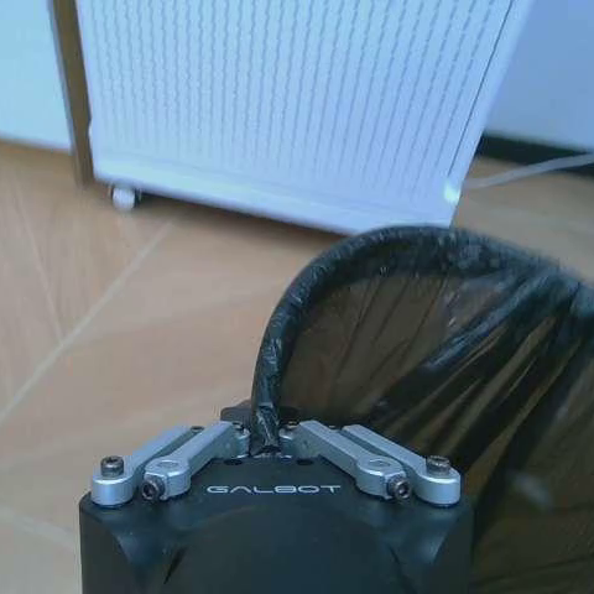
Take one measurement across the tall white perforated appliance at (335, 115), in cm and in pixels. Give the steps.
Real span ≈ 54.4 cm
Edges: (92, 115), (485, 115)
Apparent span = 485 - 92 = 393 px
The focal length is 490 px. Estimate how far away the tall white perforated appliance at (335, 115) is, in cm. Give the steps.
Distance = focal length * real span / apparent span = 490 * 54.4 / 393 = 67.8 cm
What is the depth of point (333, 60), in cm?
58.2
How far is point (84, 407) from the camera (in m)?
0.532
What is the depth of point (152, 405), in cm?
54.0
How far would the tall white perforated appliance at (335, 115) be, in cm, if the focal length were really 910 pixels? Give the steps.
Distance = focal length * real span / apparent span = 910 * 54.4 / 393 = 126.0 cm
